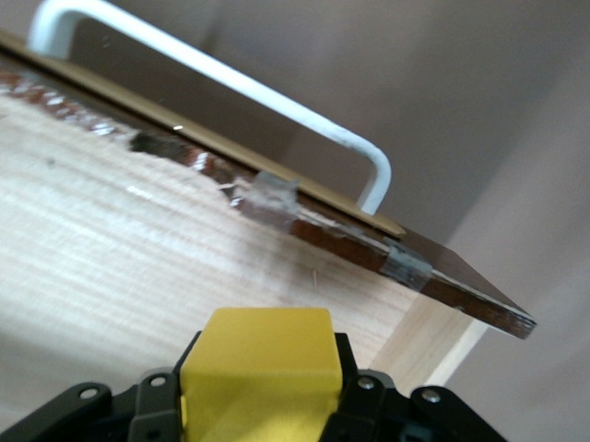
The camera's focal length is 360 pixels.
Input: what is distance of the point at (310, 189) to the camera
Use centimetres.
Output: 15.9
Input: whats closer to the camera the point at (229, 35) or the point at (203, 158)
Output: point at (203, 158)
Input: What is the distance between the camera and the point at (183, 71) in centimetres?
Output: 28.1
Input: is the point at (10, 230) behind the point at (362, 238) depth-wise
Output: yes
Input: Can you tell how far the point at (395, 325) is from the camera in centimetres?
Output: 24.6
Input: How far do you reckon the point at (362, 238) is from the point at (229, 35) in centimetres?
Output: 21.3
